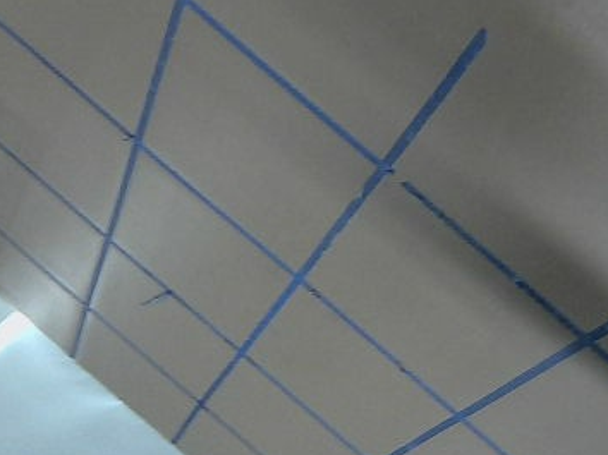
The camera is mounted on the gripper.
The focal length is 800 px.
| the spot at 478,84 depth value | 597 millimetres |
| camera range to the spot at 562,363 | 736 millimetres |
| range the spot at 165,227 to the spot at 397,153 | 410 millimetres |
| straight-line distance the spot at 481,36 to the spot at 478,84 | 41 millimetres |
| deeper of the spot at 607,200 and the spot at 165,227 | The spot at 165,227 |
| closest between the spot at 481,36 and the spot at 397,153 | The spot at 481,36 |
